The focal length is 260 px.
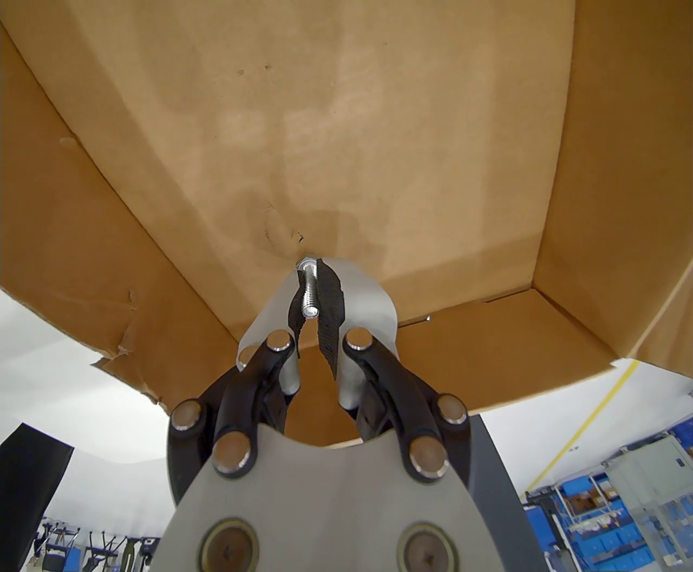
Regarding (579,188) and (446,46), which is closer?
(446,46)

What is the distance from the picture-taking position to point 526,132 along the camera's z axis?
114 millimetres

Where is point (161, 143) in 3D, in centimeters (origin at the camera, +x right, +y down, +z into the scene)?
(-7.0, -5.4, 10.4)

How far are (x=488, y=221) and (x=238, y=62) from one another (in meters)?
0.137

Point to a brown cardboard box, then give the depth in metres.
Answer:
(379, 135), 0.110 metres

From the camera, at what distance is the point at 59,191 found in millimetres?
87

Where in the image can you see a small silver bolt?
(308,293)

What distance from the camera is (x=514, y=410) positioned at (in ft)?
6.926

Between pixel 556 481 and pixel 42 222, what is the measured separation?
646.6 centimetres

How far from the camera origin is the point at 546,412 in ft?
7.156

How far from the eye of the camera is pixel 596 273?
0.398 feet

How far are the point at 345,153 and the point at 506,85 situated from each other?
73 mm

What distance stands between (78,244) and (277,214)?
7.5cm

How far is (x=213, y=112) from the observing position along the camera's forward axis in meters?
0.100

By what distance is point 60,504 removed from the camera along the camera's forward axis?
3.118m

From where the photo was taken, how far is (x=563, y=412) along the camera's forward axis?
2.203 metres

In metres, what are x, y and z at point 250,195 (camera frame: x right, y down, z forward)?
(-0.038, -0.038, 0.120)

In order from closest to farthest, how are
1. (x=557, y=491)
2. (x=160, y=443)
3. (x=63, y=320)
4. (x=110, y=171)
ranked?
(x=63, y=320)
(x=110, y=171)
(x=160, y=443)
(x=557, y=491)

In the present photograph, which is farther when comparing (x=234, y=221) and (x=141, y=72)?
(x=234, y=221)
